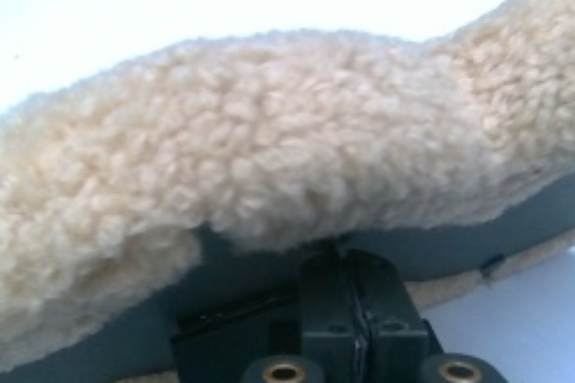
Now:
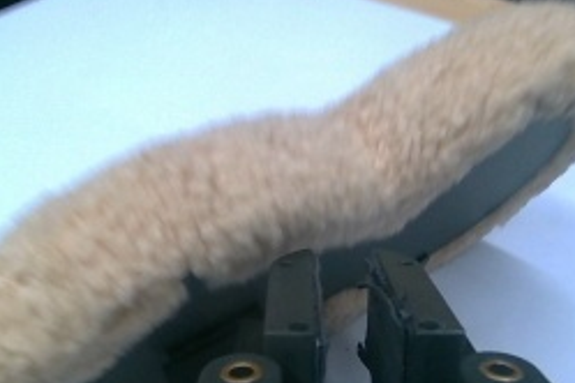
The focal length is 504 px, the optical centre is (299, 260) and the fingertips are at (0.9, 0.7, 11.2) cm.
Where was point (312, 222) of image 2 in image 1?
[391, 184]
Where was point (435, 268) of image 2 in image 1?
[505, 275]
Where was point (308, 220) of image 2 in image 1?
[385, 179]
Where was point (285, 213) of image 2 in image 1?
[355, 163]
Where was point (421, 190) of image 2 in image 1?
[540, 166]
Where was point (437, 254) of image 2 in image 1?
[513, 259]
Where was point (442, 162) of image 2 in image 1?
out of view
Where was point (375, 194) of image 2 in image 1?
[479, 161]
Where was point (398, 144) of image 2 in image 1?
[522, 96]
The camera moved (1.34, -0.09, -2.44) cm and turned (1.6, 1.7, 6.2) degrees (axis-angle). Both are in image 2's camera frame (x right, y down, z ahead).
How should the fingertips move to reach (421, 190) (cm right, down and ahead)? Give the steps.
Same point in image 1: (540, 166)
Lens distortion: small
With the camera's turn undone = (540, 166) rotated by (-1.6, -1.7, -6.2) degrees = (510, 157)
Shift in x = 510 - 421 = 89 px
Pixels from centre = 510 - 299 = 211 px
Depth = (focal length * move right - pixels from centre * move ahead) / shift = (504 * 1.34 - 211 * (-2.44)) / 89 = (675.36 - (-514.84)) / 89 = 1190.2 / 89 = 13.4 cm
Right of the camera = (x - centre x) * depth / focal length = (421 - 299) * 13.4 / 504 = 3.2 cm
Down from the camera = (y - centre y) * depth / focal length = (190 - 260) * 13.4 / 504 = -1.9 cm
Offset = (right, down, depth) - fingertips = (3.2, -1.9, 13.4) - (0.9, 0.7, 11.2) = (2.3, -2.6, 2.2) cm
Would the fingertips close on that exact spot? no
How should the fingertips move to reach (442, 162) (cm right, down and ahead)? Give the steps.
Same point in image 1: out of view, so can't triangulate
Estimated depth ≈ 12.2 cm
Right of the camera = (x - centre x) * depth / focal length = (442 - 299) * 12.2 / 504 = 3.5 cm
Down from the camera = (y - centre y) * depth / focal length = (162 - 260) * 12.2 / 504 = -2.4 cm
Offset = (right, down, depth) - fingertips = (3.5, -2.4, 12.2) - (0.9, 0.7, 11.2) = (2.6, -3.1, 1.0) cm
Would the fingertips close on that exact spot? no
